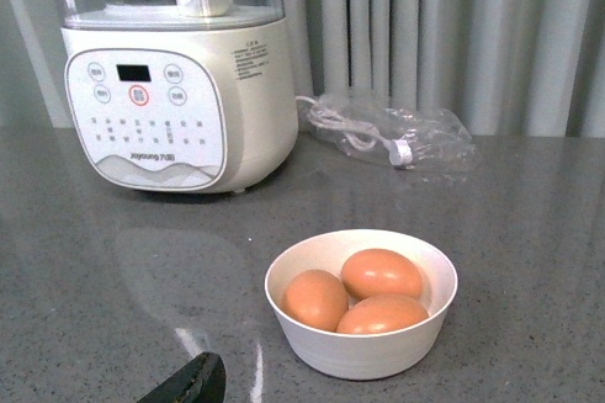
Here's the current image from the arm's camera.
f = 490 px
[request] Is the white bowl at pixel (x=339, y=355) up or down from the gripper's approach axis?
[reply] down
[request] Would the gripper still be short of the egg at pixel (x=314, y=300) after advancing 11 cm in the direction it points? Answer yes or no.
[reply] yes
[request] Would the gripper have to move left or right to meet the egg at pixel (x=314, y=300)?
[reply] left
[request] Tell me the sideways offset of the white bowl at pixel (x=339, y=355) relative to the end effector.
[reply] left by 2.7 cm
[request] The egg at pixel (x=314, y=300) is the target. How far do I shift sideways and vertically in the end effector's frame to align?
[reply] left by 4.4 cm / down by 9.9 cm
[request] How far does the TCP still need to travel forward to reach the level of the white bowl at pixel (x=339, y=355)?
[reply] roughly 13.0 cm
